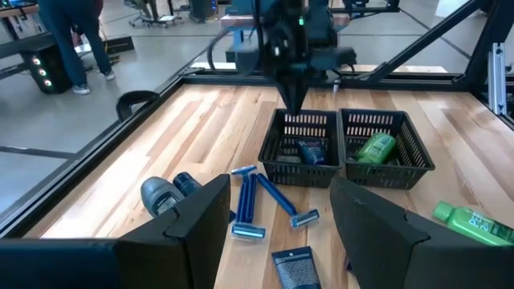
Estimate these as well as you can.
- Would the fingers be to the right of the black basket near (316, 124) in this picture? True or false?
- false
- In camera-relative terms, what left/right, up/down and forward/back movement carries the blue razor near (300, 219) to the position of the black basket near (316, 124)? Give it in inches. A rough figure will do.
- right: 2in, then up: 5in, then forward: 6in
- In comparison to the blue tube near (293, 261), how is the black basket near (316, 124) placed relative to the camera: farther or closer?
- farther
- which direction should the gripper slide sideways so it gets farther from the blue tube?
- left
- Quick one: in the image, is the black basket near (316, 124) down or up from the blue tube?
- up
